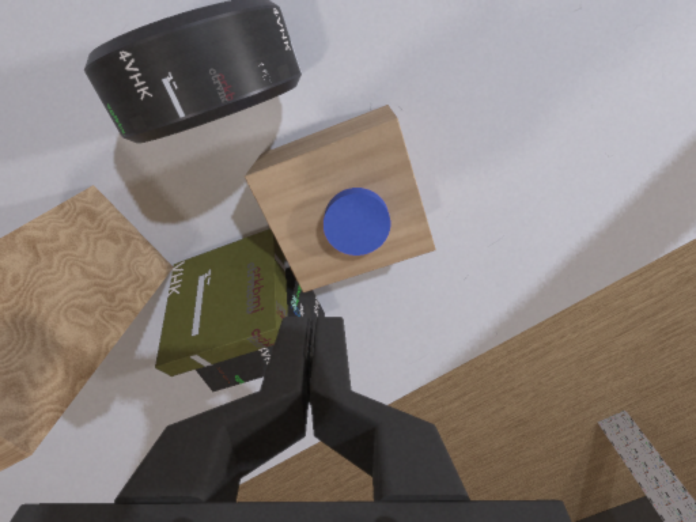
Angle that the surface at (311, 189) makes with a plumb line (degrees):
90°
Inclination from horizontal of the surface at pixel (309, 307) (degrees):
90°
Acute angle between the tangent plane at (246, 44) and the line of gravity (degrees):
44°
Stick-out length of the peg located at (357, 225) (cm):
0.9cm
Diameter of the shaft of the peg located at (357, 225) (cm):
3.4cm
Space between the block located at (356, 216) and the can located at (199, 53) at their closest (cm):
2.8cm
